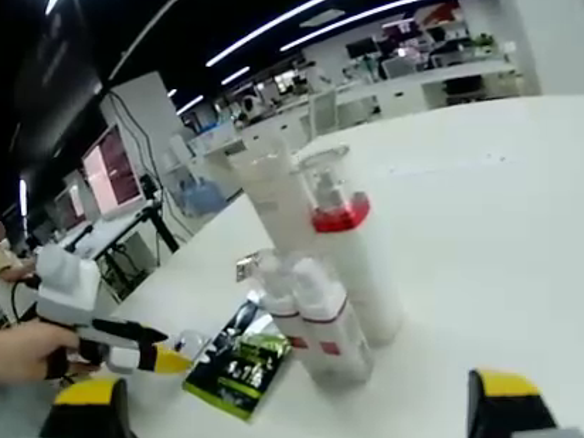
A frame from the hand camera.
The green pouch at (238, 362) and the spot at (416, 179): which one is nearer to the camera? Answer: It's the green pouch at (238, 362).
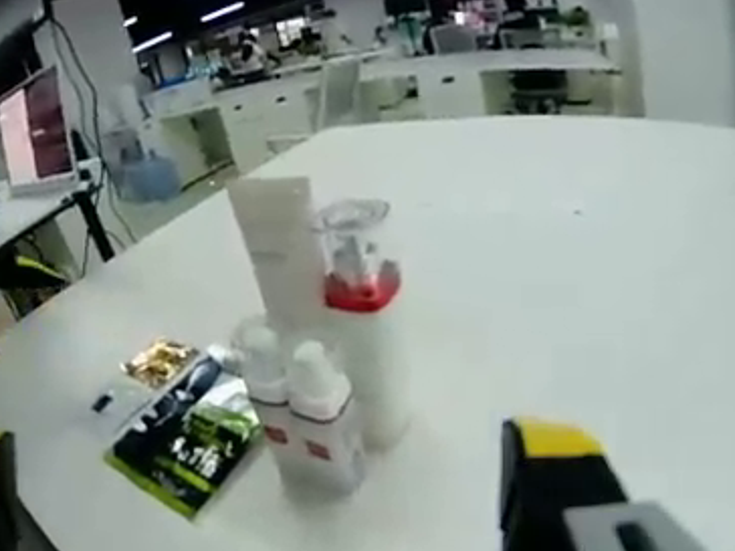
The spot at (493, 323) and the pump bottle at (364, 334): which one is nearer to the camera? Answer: It's the pump bottle at (364, 334).
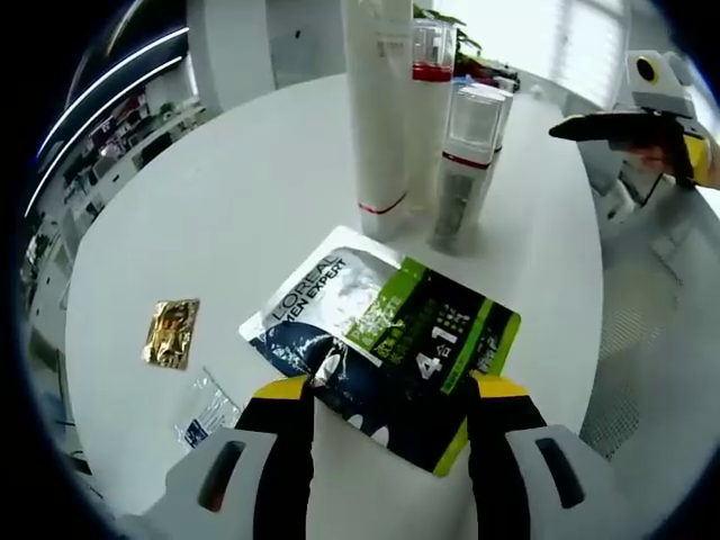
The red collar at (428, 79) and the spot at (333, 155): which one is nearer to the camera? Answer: It's the red collar at (428, 79).
